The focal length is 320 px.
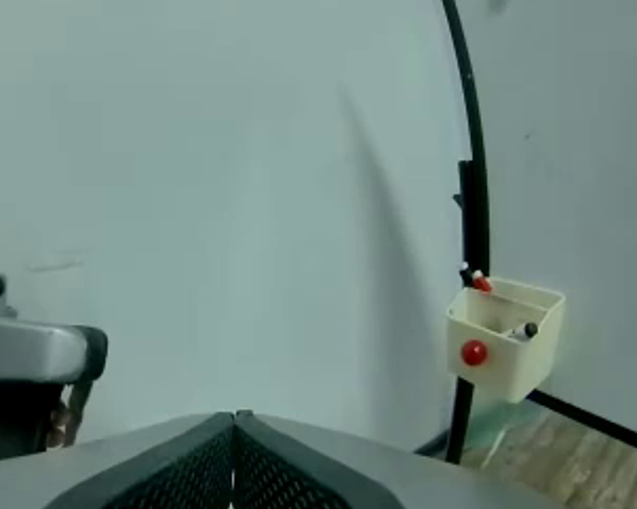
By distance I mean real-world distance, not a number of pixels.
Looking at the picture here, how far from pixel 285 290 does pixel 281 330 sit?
0.340ft

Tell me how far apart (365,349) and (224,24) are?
0.96 m

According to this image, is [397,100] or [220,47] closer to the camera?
[220,47]

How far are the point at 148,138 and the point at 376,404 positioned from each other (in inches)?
40.47

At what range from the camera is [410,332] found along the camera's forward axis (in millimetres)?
1071

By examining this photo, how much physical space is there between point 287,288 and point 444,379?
32.65 inches

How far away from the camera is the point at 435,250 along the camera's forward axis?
1093 millimetres

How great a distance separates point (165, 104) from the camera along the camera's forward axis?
0.58 meters

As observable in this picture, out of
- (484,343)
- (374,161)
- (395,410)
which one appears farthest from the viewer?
(395,410)

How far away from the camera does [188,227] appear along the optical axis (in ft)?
2.09

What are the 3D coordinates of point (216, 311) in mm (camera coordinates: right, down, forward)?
(-227, 131, 688)

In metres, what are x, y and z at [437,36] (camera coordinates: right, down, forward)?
(0.467, -0.774, 1.044)

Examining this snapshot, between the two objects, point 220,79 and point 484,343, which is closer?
point 484,343

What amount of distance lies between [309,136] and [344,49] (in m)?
0.30

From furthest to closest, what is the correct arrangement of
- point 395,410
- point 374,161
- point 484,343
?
point 395,410 → point 374,161 → point 484,343

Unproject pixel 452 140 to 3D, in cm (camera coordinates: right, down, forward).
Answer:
(48.2, -39.2, 109.9)

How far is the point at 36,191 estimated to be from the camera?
0.46m

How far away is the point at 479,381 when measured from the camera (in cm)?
37.6

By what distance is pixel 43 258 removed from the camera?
474 millimetres

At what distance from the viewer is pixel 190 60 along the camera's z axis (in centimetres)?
60.0

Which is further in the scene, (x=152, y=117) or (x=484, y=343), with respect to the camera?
(x=152, y=117)

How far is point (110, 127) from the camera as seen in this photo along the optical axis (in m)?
0.53

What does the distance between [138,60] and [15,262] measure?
49.9 centimetres
